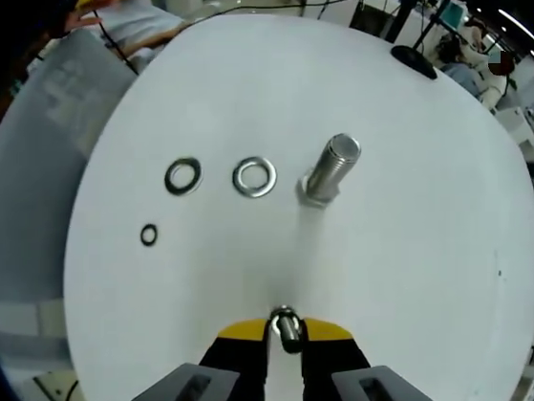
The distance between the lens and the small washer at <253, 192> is fifteen centimetres.
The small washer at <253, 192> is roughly three centimetres across.
